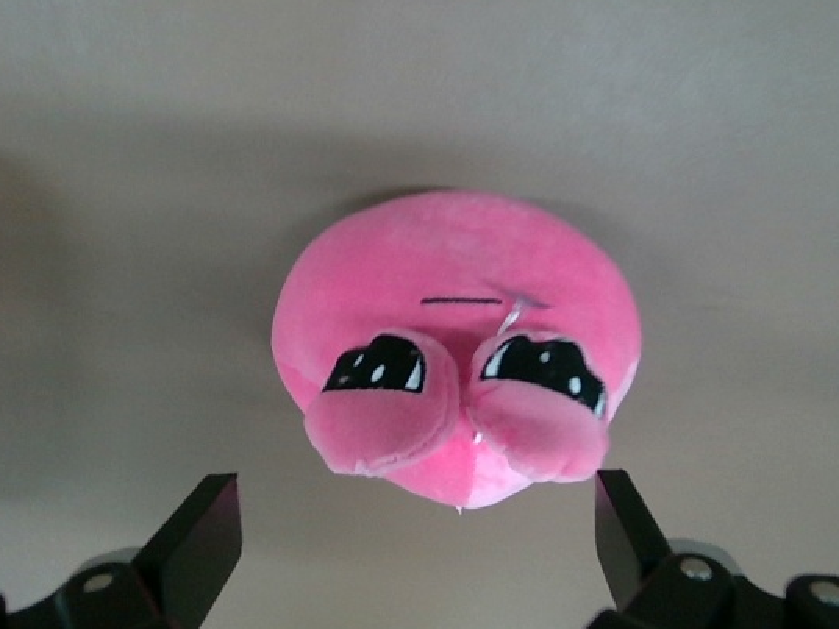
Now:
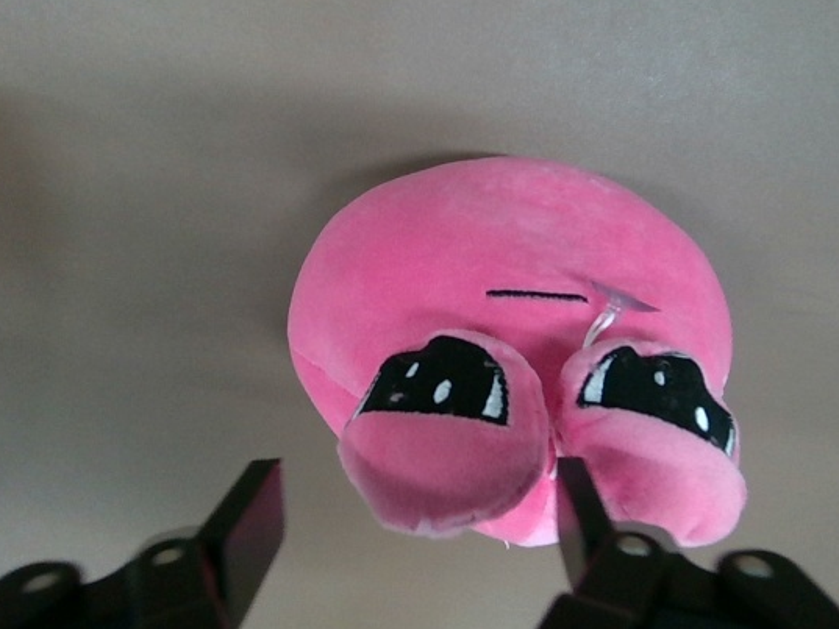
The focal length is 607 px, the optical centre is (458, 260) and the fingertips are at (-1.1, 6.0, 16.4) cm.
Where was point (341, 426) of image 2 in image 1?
[307, 406]
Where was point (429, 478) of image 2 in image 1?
[363, 432]
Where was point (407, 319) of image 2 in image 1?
[359, 324]
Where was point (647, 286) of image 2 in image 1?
[552, 289]
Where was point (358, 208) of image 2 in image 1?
[324, 239]
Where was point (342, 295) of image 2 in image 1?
[311, 309]
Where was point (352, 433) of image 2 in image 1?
[313, 408]
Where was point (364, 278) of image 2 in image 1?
[327, 294]
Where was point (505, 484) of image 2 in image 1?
[418, 435]
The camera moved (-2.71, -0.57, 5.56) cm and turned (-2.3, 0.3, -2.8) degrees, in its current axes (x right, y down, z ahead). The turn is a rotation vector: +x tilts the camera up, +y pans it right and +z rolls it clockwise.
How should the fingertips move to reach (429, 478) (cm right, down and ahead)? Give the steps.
In image 1: (363, 432)
Lens distortion: small
With the camera's turn undone = (363, 432) rotated by (2.3, -0.3, 2.8) degrees = (353, 401)
Shift in y = 401 − 478 = -77 px
Pixels from centre = 401 − 260 = 141 px
Depth = (focal length × move down − pixels from centre × move ahead) / shift = (607 × (-0.57) − 141 × 5.56) / (-77) = (-345.99 − 783.96) / (-77) = -1129.95 / (-77) = 14.7 cm
Right of the camera = (x − centre x) × depth / focal length = (429 − 458) × 14.7 / 607 = -0.7 cm
Down from the camera = (y − centre y) × depth / focal length = (478 − 260) × 14.7 / 607 = 5.3 cm
From the fingertips = (right, down, depth) − fingertips = (-0.7, 5.3, 14.7) − (-1.1, 6.0, 16.4) = (0.4, -0.7, -1.7) cm
Between the fingers? yes
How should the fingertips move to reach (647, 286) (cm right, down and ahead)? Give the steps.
In image 1: (552, 289)
Lens distortion: small
With the camera's turn undone = (552, 289) rotated by (2.3, -0.3, 2.8) degrees = (548, 269)
Shift in x = 548 − 647 = -99 px
Pixels from centre = 548 − 458 = 90 px
Depth = (focal length × move right − pixels from centre × move ahead) / shift = (607 × (-2.71) − 90 × 5.56) / (-99) = (-1644.97 − 500.4) / (-99) = -2145.37 / (-99) = 21.7 cm
Right of the camera = (x − centre x) × depth / focal length = (647 − 458) × 21.7 / 607 = 6.8 cm
Down from the camera = (y − centre y) × depth / focal length = (286 − 260) × 21.7 / 607 = 0.9 cm
From the fingertips = (right, down, depth) − fingertips = (6.8, 0.9, 21.7) − (-1.1, 6.0, 16.4) = (7.9, -5.1, 5.3) cm
Between the fingers? no
